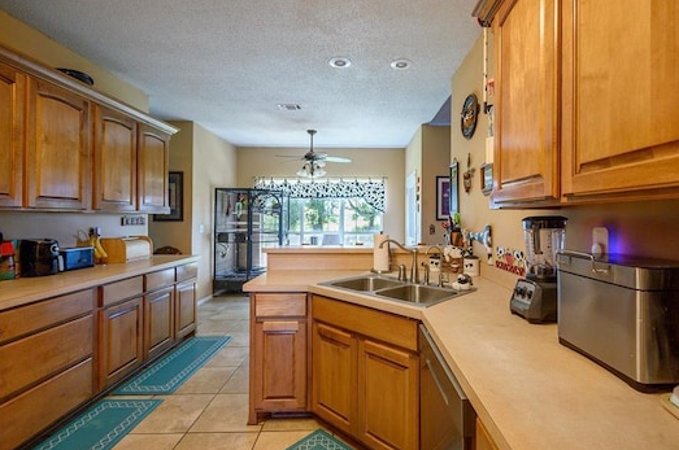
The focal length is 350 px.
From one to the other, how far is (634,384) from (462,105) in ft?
7.95

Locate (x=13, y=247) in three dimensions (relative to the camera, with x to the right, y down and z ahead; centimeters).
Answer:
(-204, 14, 241)

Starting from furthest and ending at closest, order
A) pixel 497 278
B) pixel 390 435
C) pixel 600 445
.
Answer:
pixel 497 278 → pixel 390 435 → pixel 600 445

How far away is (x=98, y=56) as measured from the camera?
3.07m

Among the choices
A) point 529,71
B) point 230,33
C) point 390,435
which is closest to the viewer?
point 529,71

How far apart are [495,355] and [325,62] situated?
2.69 metres

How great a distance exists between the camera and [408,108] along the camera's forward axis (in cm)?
413

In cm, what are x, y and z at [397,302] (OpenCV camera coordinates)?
(28, 37, 164)

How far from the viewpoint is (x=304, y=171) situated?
5.72 meters

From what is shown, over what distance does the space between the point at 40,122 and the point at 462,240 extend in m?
2.93

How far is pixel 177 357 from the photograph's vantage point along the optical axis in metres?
3.33

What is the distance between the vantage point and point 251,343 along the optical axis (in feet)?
7.31

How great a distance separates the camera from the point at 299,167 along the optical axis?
6.71 metres

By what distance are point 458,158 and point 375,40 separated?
1129mm

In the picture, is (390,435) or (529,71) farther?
(390,435)

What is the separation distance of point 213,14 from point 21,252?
2002 mm

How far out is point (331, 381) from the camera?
201cm

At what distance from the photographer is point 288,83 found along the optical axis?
11.4 ft

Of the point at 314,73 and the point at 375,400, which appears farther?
the point at 314,73

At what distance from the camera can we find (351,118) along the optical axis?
4669 millimetres

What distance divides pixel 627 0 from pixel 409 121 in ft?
13.5

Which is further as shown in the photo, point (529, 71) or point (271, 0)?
point (271, 0)

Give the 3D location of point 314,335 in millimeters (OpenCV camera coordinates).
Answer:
(-135, 652, 2110)
